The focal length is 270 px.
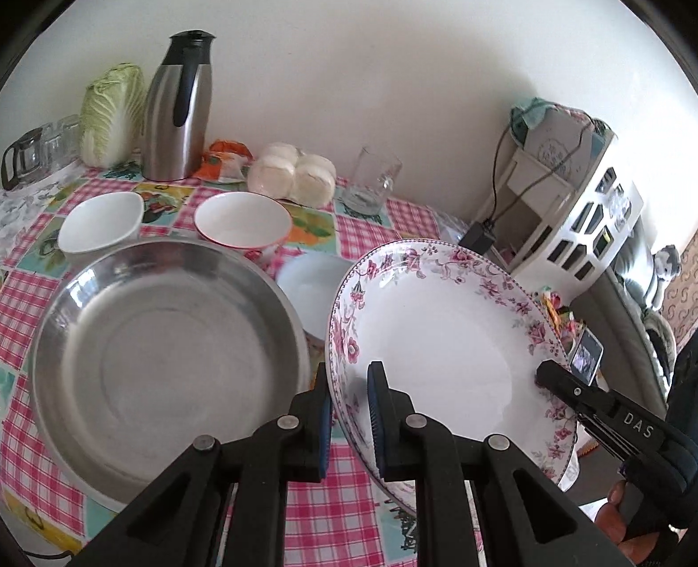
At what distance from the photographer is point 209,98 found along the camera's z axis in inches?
13.53

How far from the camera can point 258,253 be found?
25.5 centimetres

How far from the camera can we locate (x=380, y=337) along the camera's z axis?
0.499 feet

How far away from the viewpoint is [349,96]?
0.494m

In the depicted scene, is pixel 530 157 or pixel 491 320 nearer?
pixel 491 320

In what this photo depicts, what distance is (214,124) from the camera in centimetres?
48.1

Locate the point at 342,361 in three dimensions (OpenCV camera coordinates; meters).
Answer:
(-0.003, 0.036, 0.121)

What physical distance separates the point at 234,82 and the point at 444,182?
1.897 feet

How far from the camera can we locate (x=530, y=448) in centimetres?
12.1

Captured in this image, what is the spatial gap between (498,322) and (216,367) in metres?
0.221

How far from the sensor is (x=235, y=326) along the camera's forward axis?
0.215 meters

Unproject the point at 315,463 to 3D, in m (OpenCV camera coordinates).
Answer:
(-0.009, 0.049, 0.063)

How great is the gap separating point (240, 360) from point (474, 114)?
71.7 cm

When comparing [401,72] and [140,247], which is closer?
[140,247]

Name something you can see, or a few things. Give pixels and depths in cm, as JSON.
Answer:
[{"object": "steel pan", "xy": [167, 350], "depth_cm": 17.9}, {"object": "floral plate", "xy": [442, 341], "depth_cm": 16.7}]

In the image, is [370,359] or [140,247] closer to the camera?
[370,359]

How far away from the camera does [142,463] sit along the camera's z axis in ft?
0.357

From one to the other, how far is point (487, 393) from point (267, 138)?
24.38 inches
